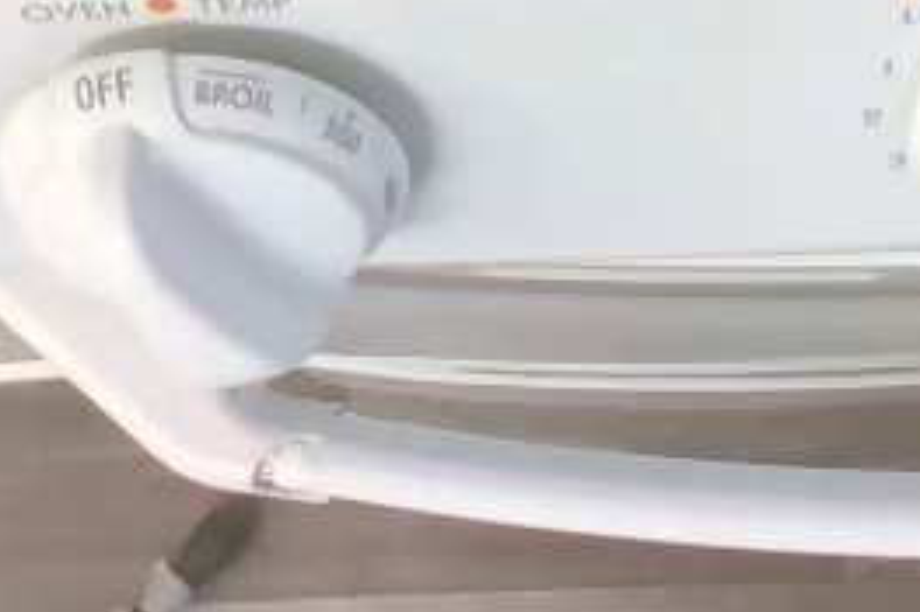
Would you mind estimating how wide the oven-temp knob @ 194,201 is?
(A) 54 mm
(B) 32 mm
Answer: A
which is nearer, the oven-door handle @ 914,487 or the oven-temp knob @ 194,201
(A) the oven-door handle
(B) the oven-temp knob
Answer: B
